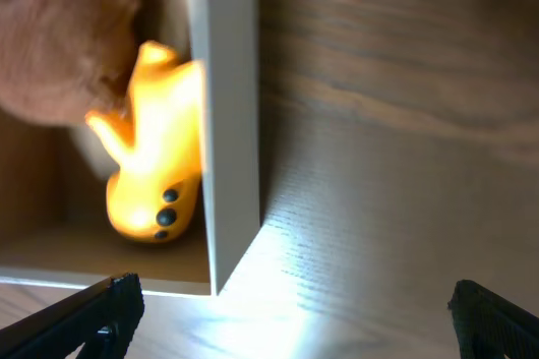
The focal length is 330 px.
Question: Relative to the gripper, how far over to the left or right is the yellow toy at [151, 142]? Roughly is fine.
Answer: Should be 9 cm to the left.

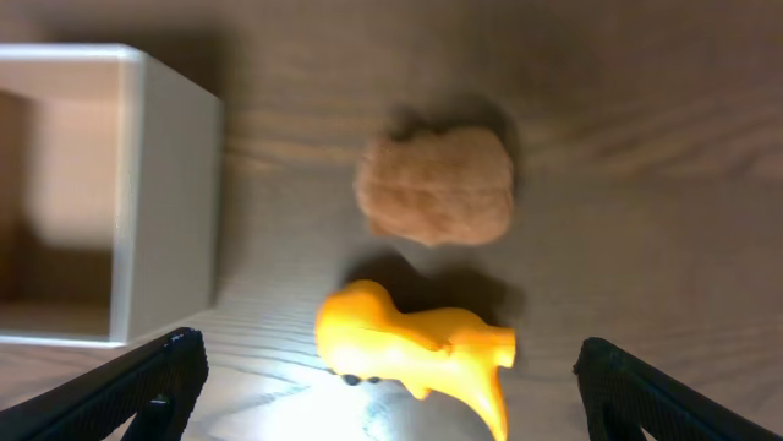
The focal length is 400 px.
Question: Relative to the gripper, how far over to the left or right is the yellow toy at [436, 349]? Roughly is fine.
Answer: Should be 3 cm to the right.

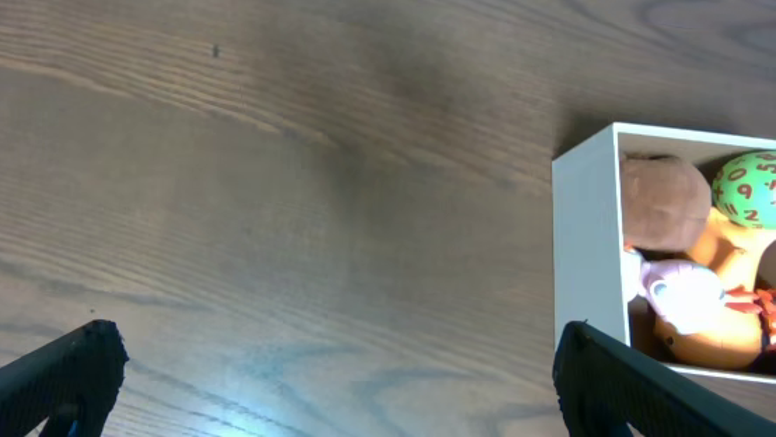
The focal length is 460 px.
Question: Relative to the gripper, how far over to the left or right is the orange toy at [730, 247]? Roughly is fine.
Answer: Should be 34 cm to the right.

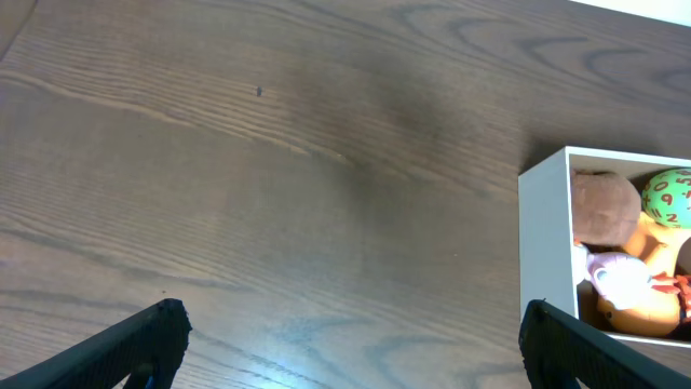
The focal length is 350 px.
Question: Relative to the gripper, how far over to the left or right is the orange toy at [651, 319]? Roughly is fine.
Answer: Should be 32 cm to the right.

